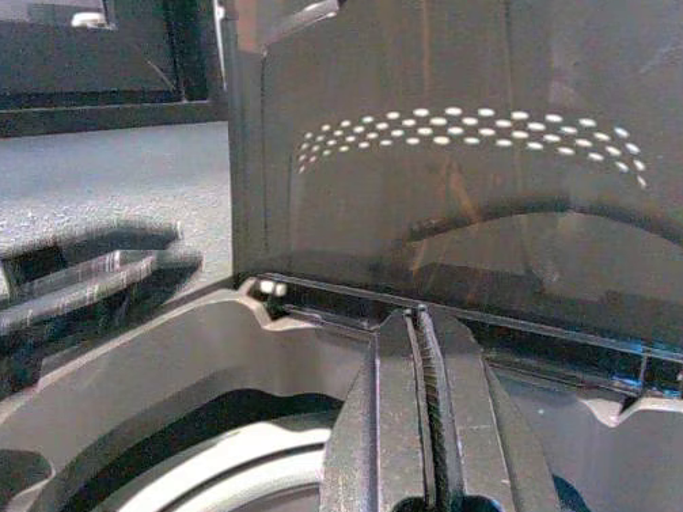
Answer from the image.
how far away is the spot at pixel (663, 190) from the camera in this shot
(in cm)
Roughly 30.3 centimetres from the viewpoint.
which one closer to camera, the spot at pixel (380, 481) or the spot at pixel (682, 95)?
The spot at pixel (380, 481) is closer to the camera.
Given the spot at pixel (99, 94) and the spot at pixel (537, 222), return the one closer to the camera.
It looks like the spot at pixel (537, 222) is nearer.
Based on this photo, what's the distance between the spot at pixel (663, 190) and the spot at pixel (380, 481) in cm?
My estimate is 30.0 centimetres.
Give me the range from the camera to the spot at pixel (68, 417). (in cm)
It's roughly 39.8 centimetres from the lens.
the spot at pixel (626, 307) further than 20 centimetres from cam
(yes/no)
Yes.
